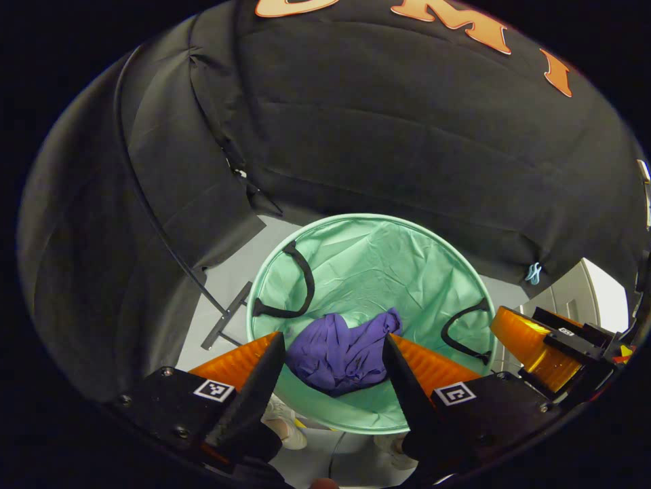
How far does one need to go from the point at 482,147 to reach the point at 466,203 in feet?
0.78

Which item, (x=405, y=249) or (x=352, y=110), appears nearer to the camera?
(x=405, y=249)

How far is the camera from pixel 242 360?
0.10 meters

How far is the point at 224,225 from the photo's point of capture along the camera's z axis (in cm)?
74.3

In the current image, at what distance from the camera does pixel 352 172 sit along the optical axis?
0.66 metres

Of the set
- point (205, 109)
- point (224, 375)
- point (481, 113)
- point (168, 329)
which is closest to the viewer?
point (224, 375)

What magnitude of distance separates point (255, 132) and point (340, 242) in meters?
0.56

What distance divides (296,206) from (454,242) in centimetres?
64.7

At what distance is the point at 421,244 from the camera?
0.37m

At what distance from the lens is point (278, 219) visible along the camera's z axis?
0.88 metres

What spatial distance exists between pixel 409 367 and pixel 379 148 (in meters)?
0.63

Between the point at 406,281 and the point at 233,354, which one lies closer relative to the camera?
the point at 233,354

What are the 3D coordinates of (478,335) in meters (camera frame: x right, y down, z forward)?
(0.238, 0.162, 0.250)

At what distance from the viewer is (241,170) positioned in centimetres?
70.8

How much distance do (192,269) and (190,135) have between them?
1.728 feet

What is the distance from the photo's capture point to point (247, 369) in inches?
3.67

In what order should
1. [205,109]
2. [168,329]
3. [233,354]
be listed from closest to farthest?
[233,354] → [205,109] → [168,329]

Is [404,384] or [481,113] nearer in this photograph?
[404,384]

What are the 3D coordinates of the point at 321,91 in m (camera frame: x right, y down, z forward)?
(-0.020, -0.482, 0.460)

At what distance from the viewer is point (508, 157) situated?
43.8 cm

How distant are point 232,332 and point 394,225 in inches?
23.60

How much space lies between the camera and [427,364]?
0.314 feet

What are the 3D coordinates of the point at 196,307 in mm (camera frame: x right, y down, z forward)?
(-462, 249, 647)
